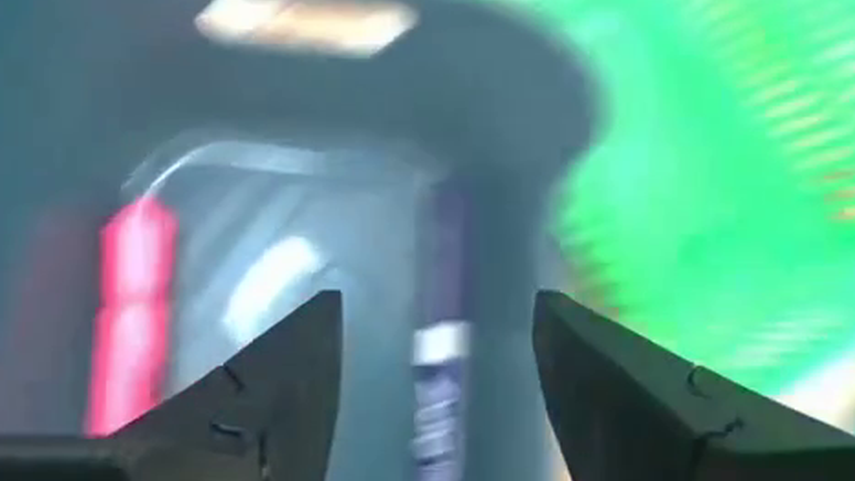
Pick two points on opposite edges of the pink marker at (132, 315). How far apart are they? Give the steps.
Actual size ≈ 2.1 cm
Endpoints: (98, 313), (171, 319)
Apparent size = √((171 - 98)² + (319 - 313)²) = 73 px
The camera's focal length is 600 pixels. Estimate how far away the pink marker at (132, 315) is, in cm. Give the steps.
Depth = focal length · actual size / apparent size = 600 · 2.1 / 73 = 17.3 cm
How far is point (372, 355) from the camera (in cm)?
18.9
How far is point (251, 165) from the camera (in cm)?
20.2
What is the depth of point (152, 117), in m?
0.19
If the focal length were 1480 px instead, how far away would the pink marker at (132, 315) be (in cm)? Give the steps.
Depth = focal length · actual size / apparent size = 1480 · 2.1 / 73 = 42.6 cm
